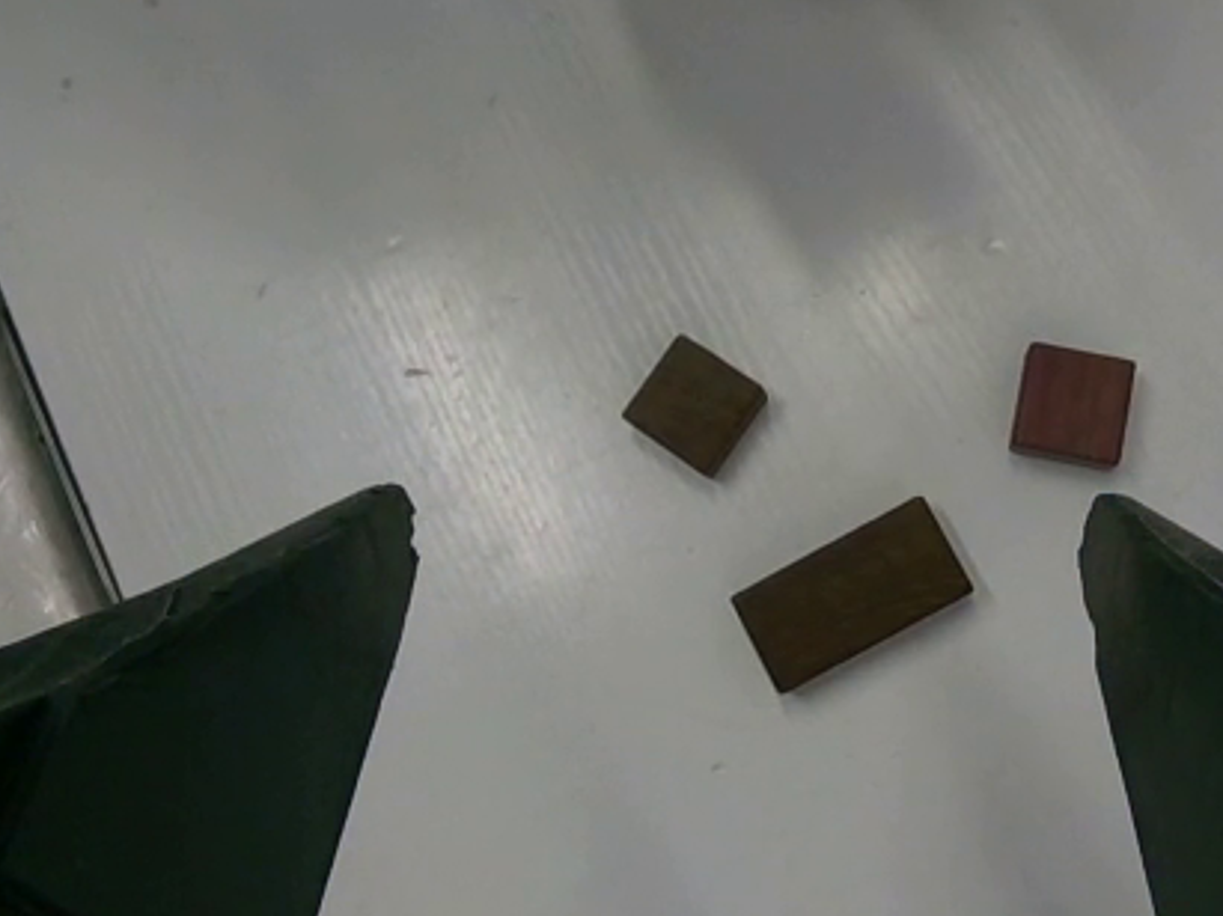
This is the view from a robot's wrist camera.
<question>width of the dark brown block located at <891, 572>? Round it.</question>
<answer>0.03 meters.</answer>
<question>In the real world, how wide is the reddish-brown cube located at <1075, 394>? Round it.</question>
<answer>0.03 meters.</answer>
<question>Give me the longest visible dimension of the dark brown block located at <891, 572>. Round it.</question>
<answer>0.06 meters.</answer>
